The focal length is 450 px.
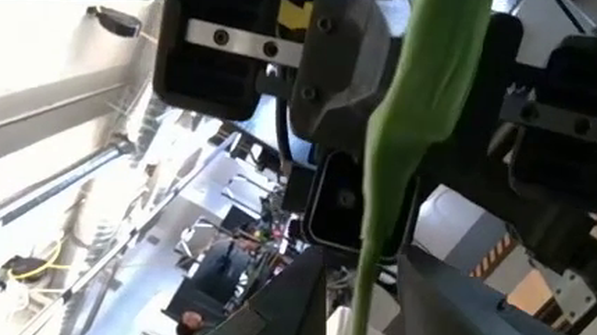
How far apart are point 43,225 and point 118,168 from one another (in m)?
0.991

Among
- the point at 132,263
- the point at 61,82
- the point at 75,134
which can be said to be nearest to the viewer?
the point at 61,82

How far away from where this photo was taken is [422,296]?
9.4cm

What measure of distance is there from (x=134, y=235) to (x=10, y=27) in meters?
2.773

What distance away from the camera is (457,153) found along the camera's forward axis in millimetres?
158

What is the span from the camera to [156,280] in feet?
16.605

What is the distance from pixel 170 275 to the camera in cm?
507.6

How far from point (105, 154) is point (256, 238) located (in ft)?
5.807

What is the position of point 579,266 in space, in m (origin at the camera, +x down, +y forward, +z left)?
(0.131, 0.564, -0.372)

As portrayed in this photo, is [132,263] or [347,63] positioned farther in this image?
[132,263]

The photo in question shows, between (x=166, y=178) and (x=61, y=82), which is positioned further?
(x=166, y=178)

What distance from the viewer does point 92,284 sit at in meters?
4.963

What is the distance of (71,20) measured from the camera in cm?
344.9

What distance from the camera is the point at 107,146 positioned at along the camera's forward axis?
190.60 inches

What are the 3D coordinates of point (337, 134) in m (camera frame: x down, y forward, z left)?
(-0.012, 0.158, -0.014)

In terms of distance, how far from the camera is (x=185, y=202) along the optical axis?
17.377 ft

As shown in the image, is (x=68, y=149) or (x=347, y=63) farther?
(x=68, y=149)

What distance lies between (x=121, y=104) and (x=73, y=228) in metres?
1.410

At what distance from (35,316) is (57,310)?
224 mm

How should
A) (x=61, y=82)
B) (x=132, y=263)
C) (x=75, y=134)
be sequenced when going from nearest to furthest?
(x=61, y=82), (x=75, y=134), (x=132, y=263)

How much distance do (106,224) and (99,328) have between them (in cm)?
111.8

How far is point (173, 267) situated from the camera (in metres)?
5.084

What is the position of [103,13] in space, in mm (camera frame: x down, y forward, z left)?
(-1215, 3704, 1528)
